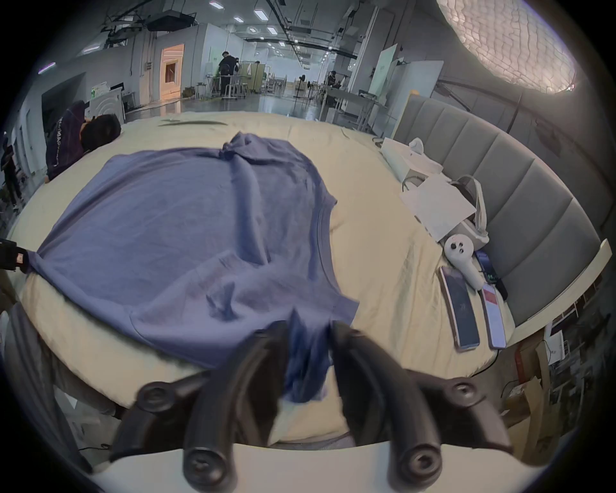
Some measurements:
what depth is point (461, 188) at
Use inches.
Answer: 15.4 in
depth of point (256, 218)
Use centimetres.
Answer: 27.2 cm
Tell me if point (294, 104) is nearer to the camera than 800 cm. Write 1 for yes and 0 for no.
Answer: 1
